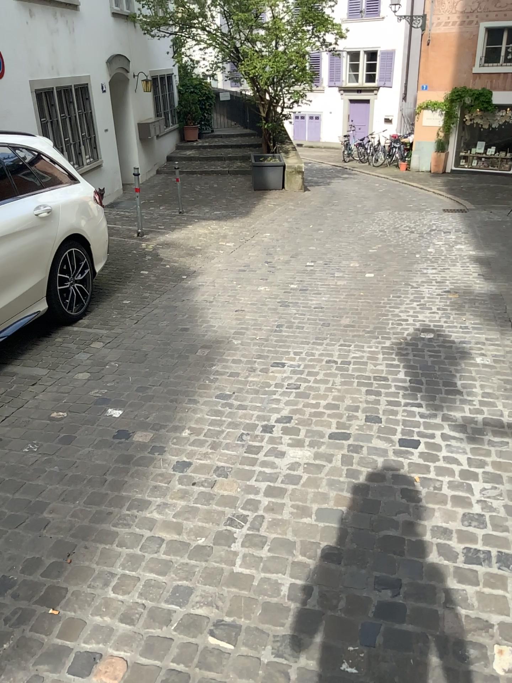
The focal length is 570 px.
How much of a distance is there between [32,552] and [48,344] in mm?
2186

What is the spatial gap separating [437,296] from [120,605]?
152 inches

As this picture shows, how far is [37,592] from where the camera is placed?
6.44 feet

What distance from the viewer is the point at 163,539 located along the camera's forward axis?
219cm

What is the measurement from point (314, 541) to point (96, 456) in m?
1.18

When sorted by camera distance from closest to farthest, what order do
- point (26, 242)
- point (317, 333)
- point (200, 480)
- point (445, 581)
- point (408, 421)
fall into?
1. point (445, 581)
2. point (200, 480)
3. point (408, 421)
4. point (26, 242)
5. point (317, 333)

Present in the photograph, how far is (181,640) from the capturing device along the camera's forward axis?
5.75 feet

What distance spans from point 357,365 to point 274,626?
206cm

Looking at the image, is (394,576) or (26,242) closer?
(394,576)

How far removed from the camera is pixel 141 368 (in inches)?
146

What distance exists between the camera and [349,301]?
4.86 m

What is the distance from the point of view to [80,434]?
293 cm

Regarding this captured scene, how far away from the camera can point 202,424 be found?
3.02 metres

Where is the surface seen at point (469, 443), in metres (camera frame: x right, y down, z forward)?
(1.04, 0.53, 2.75)

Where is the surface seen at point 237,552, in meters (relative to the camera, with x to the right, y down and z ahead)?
(-0.07, 0.82, 2.12)

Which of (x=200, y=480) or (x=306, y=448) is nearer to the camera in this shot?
(x=200, y=480)

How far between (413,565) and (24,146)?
396cm

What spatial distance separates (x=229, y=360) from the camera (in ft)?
12.4

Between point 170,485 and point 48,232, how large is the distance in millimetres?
2338

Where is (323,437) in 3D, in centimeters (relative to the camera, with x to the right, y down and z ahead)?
(34, 52, 285)

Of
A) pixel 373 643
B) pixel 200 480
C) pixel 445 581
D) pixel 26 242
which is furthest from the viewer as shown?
pixel 26 242

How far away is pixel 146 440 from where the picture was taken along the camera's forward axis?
2.88 metres

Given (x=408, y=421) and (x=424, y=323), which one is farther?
(x=424, y=323)
